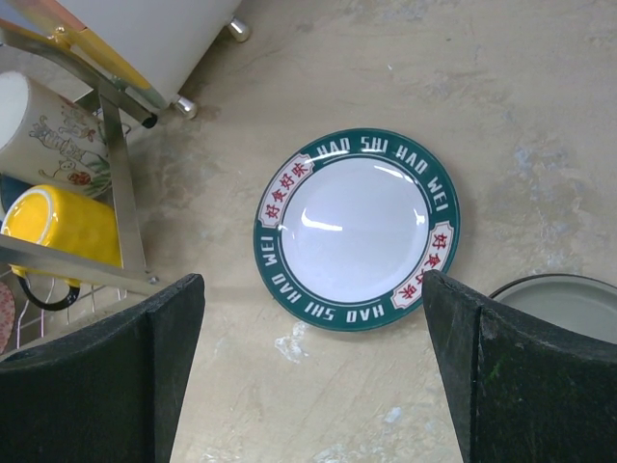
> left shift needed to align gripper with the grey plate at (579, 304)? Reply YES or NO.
NO.
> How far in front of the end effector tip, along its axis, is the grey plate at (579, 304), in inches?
2.2
